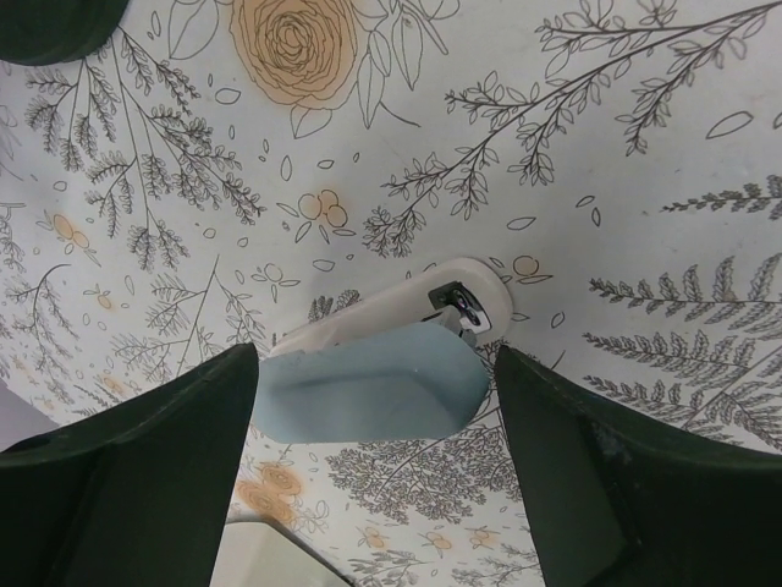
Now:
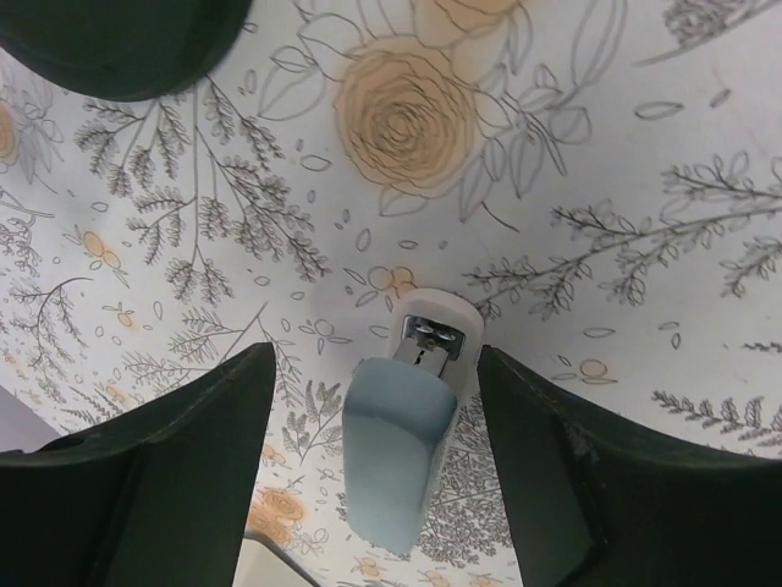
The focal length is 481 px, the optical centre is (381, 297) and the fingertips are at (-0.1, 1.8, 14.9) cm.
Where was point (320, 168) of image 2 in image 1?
[233, 100]
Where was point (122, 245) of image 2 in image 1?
[86, 222]
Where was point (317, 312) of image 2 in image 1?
[263, 256]
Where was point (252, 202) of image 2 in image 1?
[183, 150]
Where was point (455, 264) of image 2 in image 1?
[372, 176]
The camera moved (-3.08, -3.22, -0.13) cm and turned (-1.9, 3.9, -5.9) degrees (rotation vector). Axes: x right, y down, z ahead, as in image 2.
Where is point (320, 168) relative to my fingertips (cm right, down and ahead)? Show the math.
In image 1: (233, 100)
Lens distortion: small
Without the rotation = (233, 100) rotated by (1.9, -3.9, 5.9) degrees = (217, 60)
Shift in y = 60 - 168 = -108 px
Pixels from centre = 60 - 297 = -237 px
Depth = (focal length · move down - pixels from centre · move ahead) / shift = (481 · (-3.22) - (-237) · (-0.13)) / (-108) = (-1548.82 - 30.81) / (-108) = -1579.63 / (-108) = 14.6 cm
Right of the camera = (x - centre x) · depth / focal length = (320 - 381) · 14.6 / 481 = -1.9 cm
Down from the camera = (y - centre y) · depth / focal length = (168 - 297) · 14.6 / 481 = -3.9 cm
From the fingertips = (right, down, depth) - fingertips = (-1.9, -3.9, 14.6) - (-0.1, 1.8, 14.9) = (-1.8, -5.7, -0.3) cm
Would the fingertips close on that exact spot? no
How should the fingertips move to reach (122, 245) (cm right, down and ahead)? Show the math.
In image 1: (86, 222)
Lens distortion: small
Without the rotation = (86, 222) rotated by (1.9, -3.9, 5.9) degrees = (47, 168)
Shift in y = 168 - 245 = -77 px
Pixels from centre = 168 - 297 = -129 px
Depth = (focal length · move down - pixels from centre · move ahead) / shift = (481 · (-3.22) - (-129) · (-0.13)) / (-77) = (-1548.82 - 16.77) / (-77) = -1565.59 / (-77) = 20.3 cm
Right of the camera = (x - centre x) · depth / focal length = (122 - 381) · 20.3 / 481 = -10.9 cm
Down from the camera = (y - centre y) · depth / focal length = (245 - 297) · 20.3 / 481 = -2.2 cm
From the fingertips = (right, down, depth) - fingertips = (-10.9, -2.2, 20.3) - (-0.1, 1.8, 14.9) = (-10.8, -4.0, 5.4) cm
Would the fingertips close on that exact spot? no
